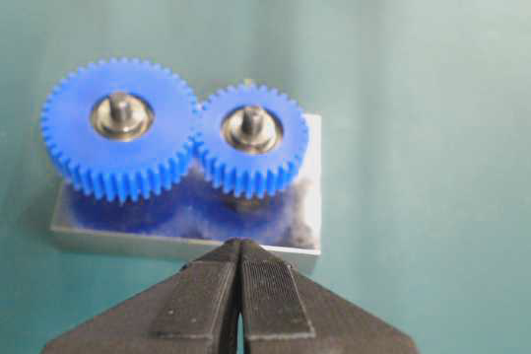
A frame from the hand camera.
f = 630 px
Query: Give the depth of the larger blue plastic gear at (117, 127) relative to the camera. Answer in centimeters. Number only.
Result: 31.9
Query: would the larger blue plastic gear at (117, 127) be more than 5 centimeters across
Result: Yes.
